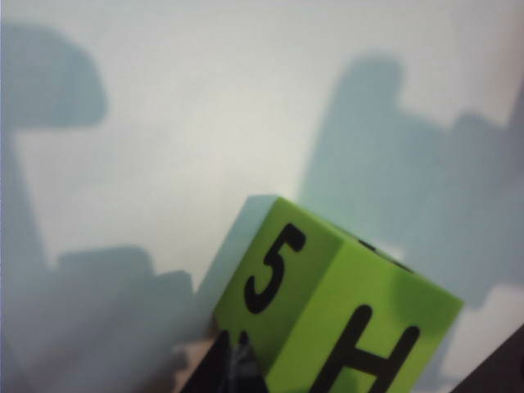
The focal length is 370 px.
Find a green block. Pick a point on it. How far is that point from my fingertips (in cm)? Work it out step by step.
Where the fingertips would meet: at (232, 346), depth: about 9.5 cm
Green block: at (337, 318), depth: about 9.7 cm
Ahead = object depth - fingertip depth = 9.7 - 9.5 = 0.2 cm
Right of the fingertips: about 2.7 cm
Down from the fingertips: about -0.6 cm
Total distance = sqrt(ahead^2 + right^2 + down^2) = sqrt(0.2^2 + 2.7^2 + (-0.6)^2) = 2.8 cm
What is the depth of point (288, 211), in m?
0.127
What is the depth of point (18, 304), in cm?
12.0
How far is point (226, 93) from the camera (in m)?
0.130
